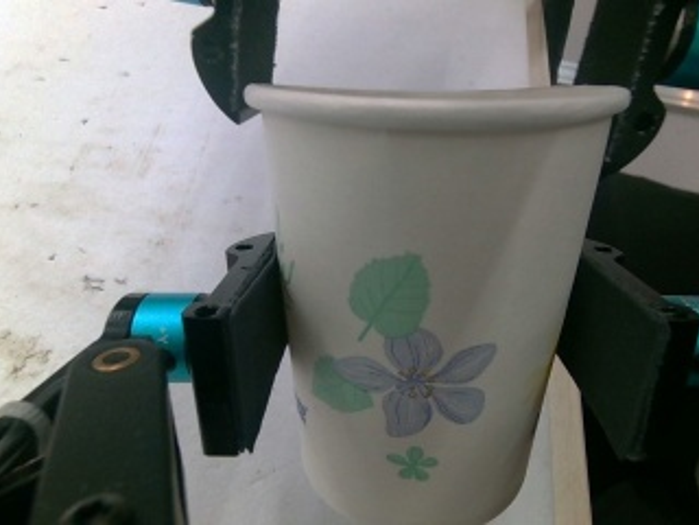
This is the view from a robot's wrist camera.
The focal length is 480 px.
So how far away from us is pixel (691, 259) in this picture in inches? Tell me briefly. Around 12.6 inches.
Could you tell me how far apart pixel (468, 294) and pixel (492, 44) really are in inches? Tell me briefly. Approximately 8.7 inches.
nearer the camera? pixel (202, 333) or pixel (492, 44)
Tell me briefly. Pixel (202, 333) is closer to the camera.
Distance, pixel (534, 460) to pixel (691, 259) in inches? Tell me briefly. Estimated: 10.3 inches.
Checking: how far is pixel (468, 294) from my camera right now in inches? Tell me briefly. Estimated at 2.5 inches.
